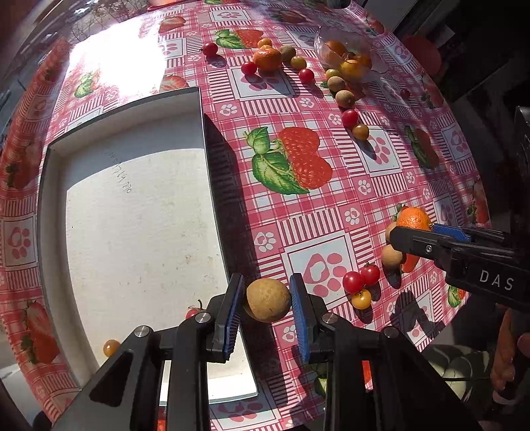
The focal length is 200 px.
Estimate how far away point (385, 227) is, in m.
0.21
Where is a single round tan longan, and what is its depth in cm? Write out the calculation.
Location: (268, 299)
Edges: (268, 277), (268, 323)
Apparent size = 323 - 277 = 46 px
Physical size ≈ 2.6 cm
Depth = focal length × physical size / apparent size = 200 × 2.6 / 46 = 11.3 cm
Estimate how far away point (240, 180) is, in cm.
18.8
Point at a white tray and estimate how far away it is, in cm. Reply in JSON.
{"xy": [142, 212], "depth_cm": 16.4}
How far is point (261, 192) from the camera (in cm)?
18.9
